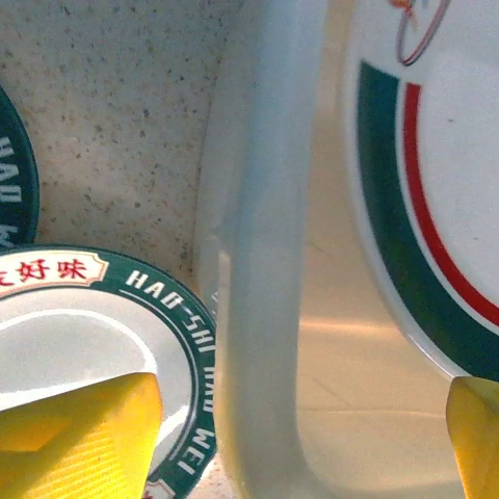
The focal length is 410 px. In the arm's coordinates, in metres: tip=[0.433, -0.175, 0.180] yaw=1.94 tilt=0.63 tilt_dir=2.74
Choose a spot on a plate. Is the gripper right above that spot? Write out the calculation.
Plate: at (62, 319)
Spot straight below the gripper: (186, 302)
Offset right in the picture ≈ -0.061 m
Offset up in the picture ≈ -0.008 m
Picture right, in the arm's axes = (cos(yaw), sin(yaw)) = (cos(1.94), sin(1.94)) = (-0.361, 0.933)
Picture up, in the arm's axes = (-sin(yaw), cos(yaw)) = (-0.933, -0.361)
Move = offset right × picture right + offset up × picture up = -0.061 × (-0.361, 0.933) + (-0.008) × (-0.933, -0.361) = (0.029, -0.054) m
Goal = tip + move = (0.433, -0.175) + (0.029, -0.054) = (0.462, -0.229) m
Length of the move = √(0.029² + (-0.054)²) = 0.061 m
Lined up (within 0.02 m)? 0.061 ≥ 0.02, so no
